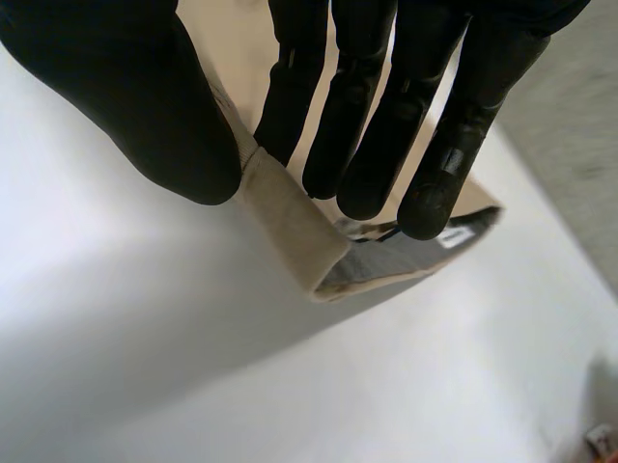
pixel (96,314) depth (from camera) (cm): 17.5
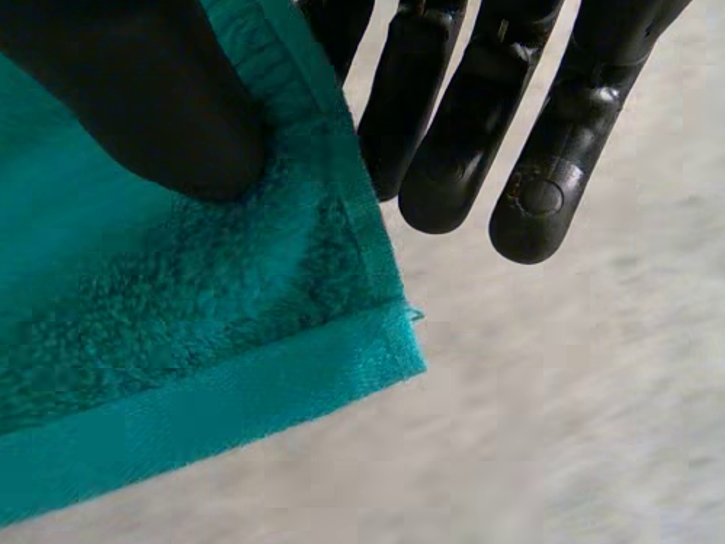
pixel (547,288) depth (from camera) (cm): 64.7
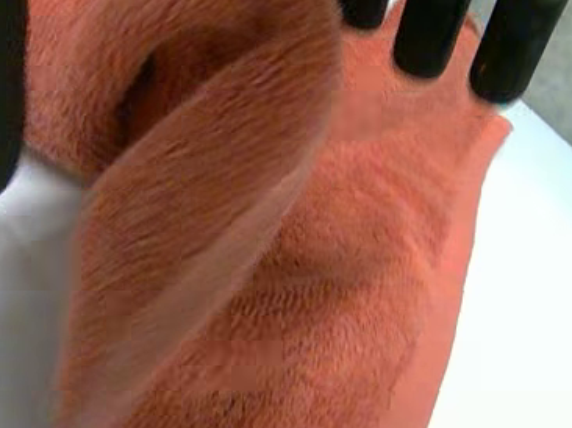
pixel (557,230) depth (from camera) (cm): 39.7
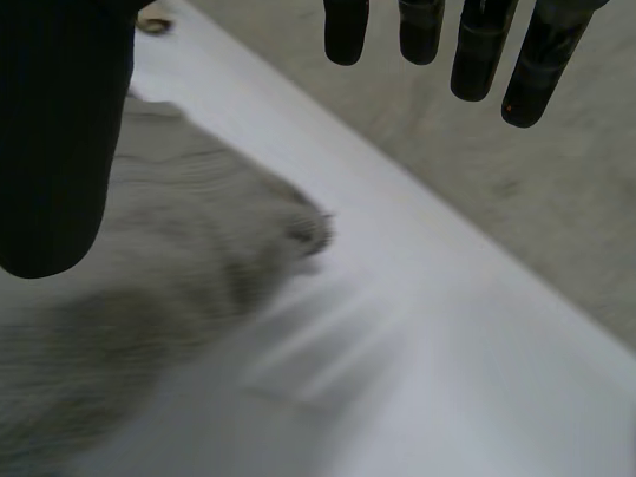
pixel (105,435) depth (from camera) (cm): 16.9
